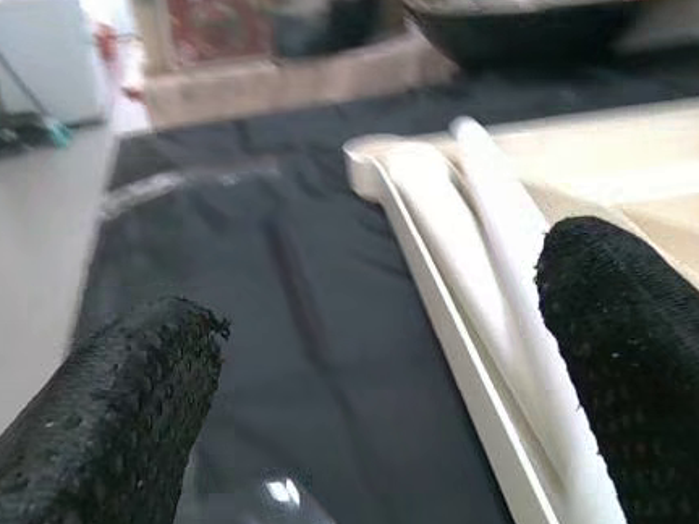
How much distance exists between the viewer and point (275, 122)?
29.58 inches

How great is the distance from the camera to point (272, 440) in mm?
290

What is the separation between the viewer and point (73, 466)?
0.198 feet

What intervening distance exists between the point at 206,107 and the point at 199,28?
0.125 metres

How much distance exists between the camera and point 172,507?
80 mm

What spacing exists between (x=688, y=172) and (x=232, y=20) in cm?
79.8

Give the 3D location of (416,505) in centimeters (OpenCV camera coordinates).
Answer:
(2.6, 9.3, 25.2)

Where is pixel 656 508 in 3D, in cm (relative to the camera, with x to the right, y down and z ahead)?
(3.3, 2.7, 7.1)

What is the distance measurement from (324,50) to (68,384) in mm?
1085

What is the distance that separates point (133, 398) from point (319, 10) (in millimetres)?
1081

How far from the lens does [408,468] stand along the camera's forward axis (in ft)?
0.882

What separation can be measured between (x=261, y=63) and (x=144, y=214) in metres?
0.619

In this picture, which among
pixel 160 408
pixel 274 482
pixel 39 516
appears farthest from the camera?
pixel 274 482

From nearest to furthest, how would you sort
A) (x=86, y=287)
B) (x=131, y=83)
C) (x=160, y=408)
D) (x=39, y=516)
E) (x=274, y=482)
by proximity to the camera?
(x=39, y=516) < (x=160, y=408) < (x=274, y=482) < (x=86, y=287) < (x=131, y=83)

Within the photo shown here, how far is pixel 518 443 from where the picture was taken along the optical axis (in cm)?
24.4

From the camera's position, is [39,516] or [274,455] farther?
[274,455]

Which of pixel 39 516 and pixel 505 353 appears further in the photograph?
pixel 505 353

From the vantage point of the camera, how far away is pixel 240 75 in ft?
3.518

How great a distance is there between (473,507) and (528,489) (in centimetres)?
2.8

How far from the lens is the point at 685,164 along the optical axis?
0.484 meters

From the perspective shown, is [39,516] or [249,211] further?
[249,211]

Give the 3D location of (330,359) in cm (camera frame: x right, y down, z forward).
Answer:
(-0.9, 5.0, 33.9)

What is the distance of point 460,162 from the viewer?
446 millimetres
